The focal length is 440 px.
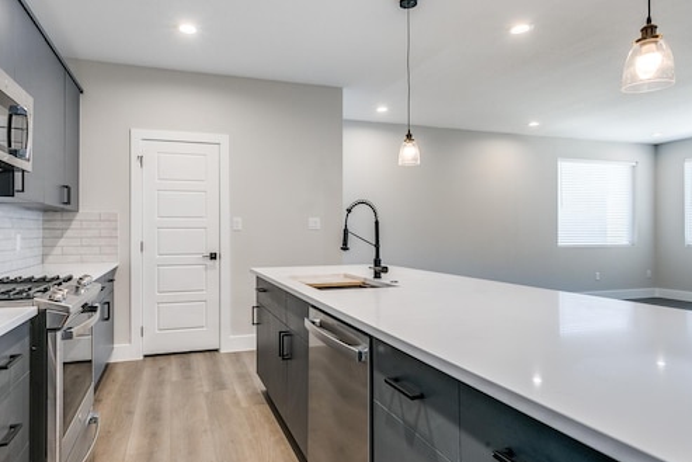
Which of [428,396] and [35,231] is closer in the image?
[428,396]

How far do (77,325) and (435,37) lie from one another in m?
3.15

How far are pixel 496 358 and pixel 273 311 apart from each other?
6.09 feet

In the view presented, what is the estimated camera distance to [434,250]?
6.67 meters

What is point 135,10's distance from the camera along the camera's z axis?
113 inches

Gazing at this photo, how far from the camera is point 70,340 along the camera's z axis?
170 cm

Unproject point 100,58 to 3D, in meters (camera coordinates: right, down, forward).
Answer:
(-2.14, -1.50, 3.64)

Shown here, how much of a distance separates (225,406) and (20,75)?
223cm

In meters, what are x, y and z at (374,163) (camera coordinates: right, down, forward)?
(0.38, -0.96, 6.26)

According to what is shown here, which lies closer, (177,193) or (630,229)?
(177,193)

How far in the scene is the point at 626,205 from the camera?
26.5ft

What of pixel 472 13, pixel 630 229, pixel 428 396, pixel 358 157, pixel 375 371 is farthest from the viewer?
pixel 630 229

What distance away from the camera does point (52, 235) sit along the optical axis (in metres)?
3.54

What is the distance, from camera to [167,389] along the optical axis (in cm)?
310

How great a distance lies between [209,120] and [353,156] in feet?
8.19

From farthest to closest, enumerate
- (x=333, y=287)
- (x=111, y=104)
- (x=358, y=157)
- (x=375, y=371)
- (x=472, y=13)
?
(x=358, y=157) → (x=111, y=104) → (x=472, y=13) → (x=333, y=287) → (x=375, y=371)

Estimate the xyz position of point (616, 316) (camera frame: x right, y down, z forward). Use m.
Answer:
(0.82, 0.26, 1.41)

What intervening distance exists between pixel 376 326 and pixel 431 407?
29 cm

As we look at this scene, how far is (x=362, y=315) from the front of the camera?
1467 mm

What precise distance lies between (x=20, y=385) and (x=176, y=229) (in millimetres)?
2661

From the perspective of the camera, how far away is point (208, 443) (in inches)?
92.8

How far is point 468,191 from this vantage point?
687 centimetres

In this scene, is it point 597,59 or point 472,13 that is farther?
point 597,59
